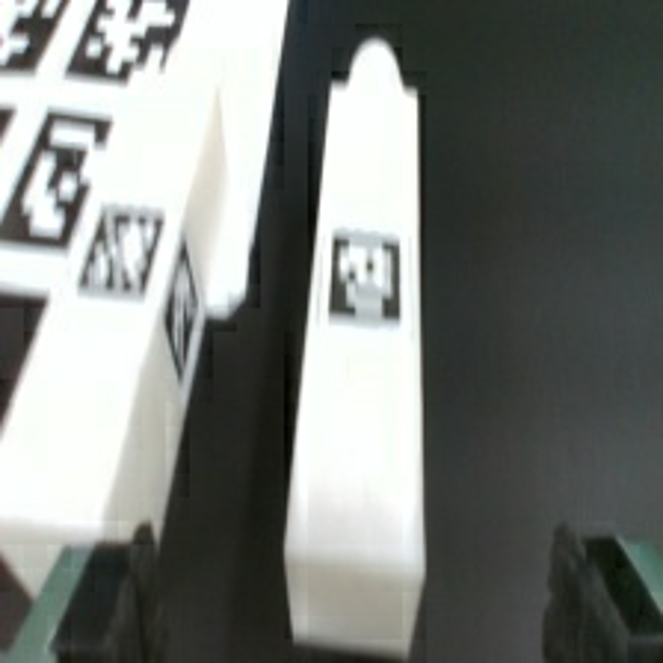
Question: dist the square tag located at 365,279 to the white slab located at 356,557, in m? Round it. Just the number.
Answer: 0.05

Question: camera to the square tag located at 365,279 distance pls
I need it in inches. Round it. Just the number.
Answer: 5

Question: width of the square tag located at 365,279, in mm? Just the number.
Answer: 18

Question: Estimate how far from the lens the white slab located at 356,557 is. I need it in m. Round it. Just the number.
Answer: 0.10

